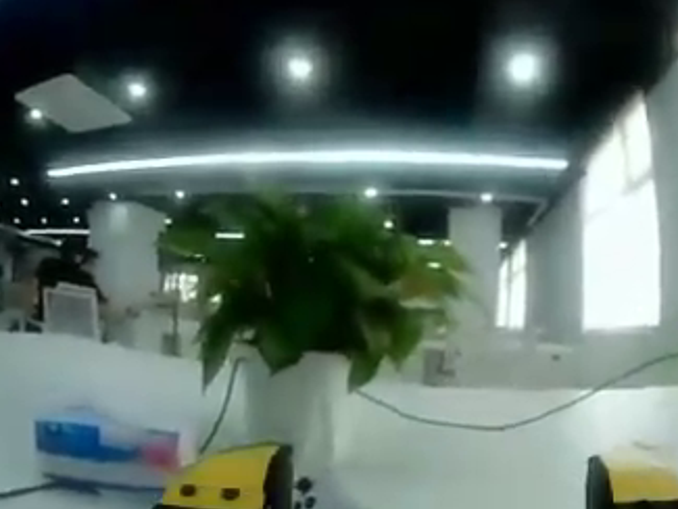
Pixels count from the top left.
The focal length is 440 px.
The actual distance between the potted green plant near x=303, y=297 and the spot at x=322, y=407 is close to 5.4 inches.
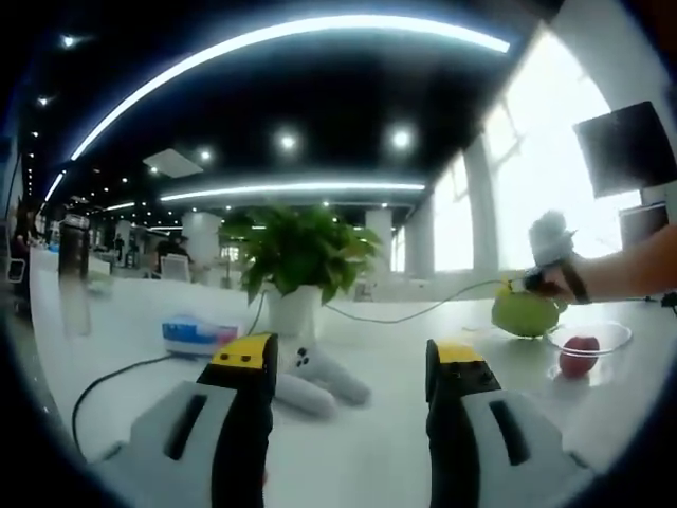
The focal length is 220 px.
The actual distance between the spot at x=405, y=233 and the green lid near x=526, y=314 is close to 210.6 inches.
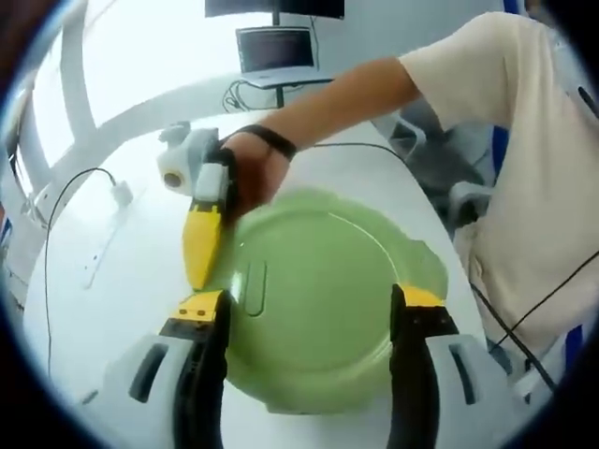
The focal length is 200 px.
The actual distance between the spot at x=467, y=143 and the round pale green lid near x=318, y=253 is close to 51.1 inches.
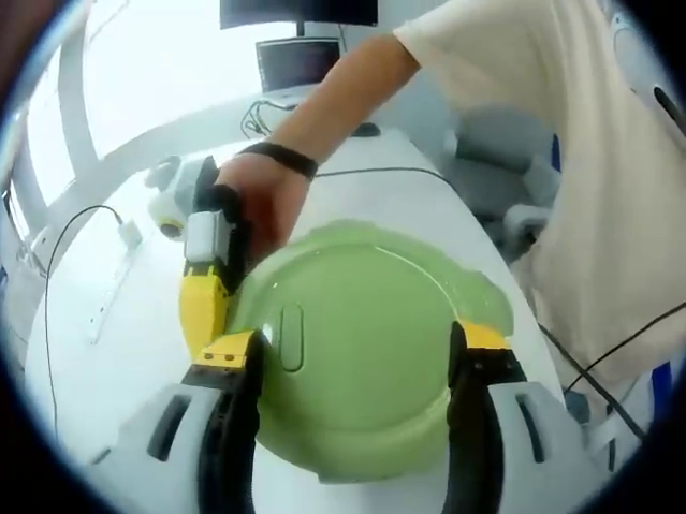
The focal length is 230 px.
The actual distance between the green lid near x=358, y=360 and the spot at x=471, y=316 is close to 3.0 inches.
